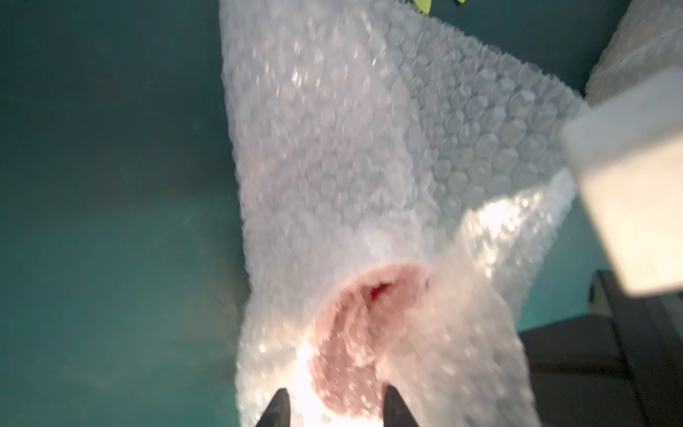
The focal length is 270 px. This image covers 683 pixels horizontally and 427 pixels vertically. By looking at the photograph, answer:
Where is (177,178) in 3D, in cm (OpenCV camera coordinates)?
(-9.4, -1.8, 15.3)

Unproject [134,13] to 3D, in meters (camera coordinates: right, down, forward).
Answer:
(-0.102, -0.092, 0.135)

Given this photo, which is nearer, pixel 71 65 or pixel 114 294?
pixel 71 65

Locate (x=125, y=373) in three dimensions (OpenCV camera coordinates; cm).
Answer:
(-14.3, 9.9, 16.9)

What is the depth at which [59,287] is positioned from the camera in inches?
5.87

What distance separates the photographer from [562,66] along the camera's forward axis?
206 millimetres

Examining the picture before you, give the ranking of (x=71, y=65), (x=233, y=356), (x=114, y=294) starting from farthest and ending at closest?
(x=233, y=356), (x=114, y=294), (x=71, y=65)

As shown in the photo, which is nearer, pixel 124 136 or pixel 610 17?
pixel 124 136

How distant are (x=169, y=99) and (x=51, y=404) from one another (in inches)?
7.67

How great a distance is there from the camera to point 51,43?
129 millimetres

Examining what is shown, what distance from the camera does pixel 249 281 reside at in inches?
6.96

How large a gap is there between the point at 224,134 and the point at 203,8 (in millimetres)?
58

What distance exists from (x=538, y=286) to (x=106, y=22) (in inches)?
13.97

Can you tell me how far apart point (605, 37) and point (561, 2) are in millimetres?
51

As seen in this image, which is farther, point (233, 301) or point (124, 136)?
point (233, 301)

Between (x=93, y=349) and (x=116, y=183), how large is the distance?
10.1 cm

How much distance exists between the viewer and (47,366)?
0.511 feet

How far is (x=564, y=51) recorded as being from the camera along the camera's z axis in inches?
8.01

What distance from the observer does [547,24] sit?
0.640ft

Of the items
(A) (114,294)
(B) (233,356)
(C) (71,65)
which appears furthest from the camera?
(B) (233,356)

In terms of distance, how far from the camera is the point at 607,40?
21.1 cm

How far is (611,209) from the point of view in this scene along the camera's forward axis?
4.4 centimetres

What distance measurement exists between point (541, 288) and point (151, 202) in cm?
32.2
